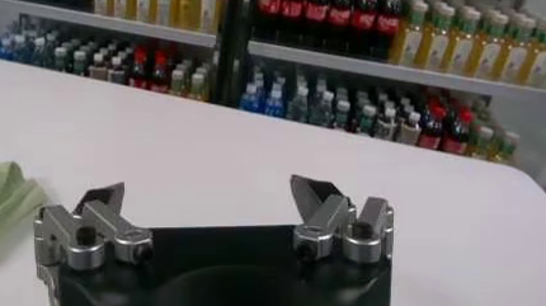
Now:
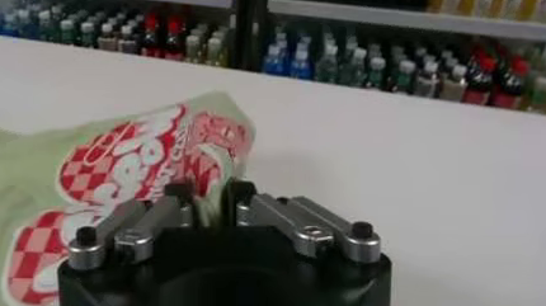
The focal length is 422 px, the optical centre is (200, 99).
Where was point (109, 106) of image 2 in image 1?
[114, 128]
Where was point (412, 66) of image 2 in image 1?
[374, 110]
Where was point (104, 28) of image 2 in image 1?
[96, 57]
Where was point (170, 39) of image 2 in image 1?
[157, 72]
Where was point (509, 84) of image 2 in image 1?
[457, 131]
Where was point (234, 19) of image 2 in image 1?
[217, 57]
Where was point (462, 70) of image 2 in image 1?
[417, 116]
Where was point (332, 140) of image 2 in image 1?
[292, 166]
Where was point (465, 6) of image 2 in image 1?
[419, 61]
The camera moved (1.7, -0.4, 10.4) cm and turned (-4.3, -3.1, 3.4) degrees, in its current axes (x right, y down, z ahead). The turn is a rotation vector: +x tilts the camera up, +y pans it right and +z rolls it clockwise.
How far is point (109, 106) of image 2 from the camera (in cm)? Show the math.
In image 1: (114, 128)
Lens distortion: small
With the camera's turn undone = (114, 128) rotated by (4.3, 3.1, -3.4) degrees = (139, 100)
Parallax in x = 139 − 109 = 30 px
Pixels from centre = 139 − 200 = -61 px
Depth = (focal length × move right − pixels from centre × move ahead) / parallax = (422 × 1.7 − (-61) × 10.4) / 30 = (717.4 − (-634.4)) / 30 = 1351.8 / 30 = 45.1 cm
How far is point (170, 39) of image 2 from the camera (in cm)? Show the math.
In image 1: (157, 72)
Lens distortion: small
With the camera's turn undone = (157, 72) rotated by (4.3, 3.1, -3.4) degrees = (177, 42)
Parallax in x = 177 − 170 = 7 px, too small to triangulate
Depth by eye ≈ 133.1 cm
